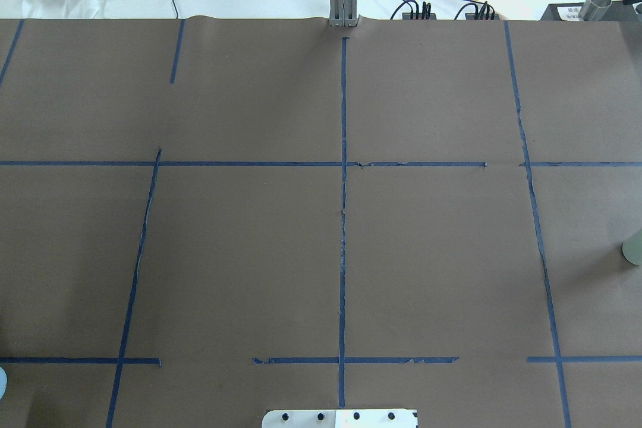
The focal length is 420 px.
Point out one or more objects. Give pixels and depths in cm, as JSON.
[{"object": "aluminium frame post", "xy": [342, 13], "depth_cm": 98.8}, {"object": "silver metal cup", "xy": [591, 10], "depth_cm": 107.6}]
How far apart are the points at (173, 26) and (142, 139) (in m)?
0.32
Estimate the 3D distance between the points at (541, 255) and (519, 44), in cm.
53.5
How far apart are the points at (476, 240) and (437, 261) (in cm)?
9.4
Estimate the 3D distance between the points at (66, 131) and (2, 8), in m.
0.59
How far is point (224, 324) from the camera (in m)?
0.78
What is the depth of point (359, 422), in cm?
70.5
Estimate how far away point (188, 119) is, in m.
0.93
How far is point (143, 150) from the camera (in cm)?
90.5
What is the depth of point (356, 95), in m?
0.96
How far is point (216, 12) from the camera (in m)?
1.19
